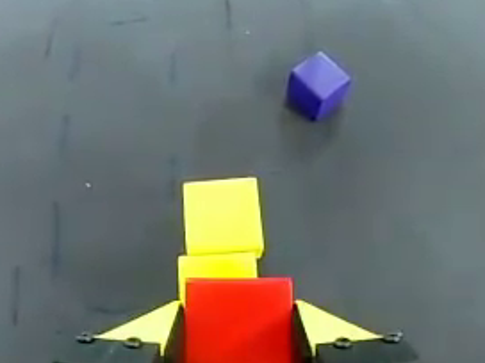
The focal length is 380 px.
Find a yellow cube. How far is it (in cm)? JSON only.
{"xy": [221, 209], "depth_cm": 14.9}
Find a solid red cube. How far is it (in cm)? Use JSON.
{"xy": [238, 317], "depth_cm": 10.6}
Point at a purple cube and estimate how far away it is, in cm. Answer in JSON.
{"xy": [316, 84], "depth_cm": 24.2}
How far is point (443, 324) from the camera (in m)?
0.209
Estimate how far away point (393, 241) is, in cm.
23.3
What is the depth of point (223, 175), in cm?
25.1
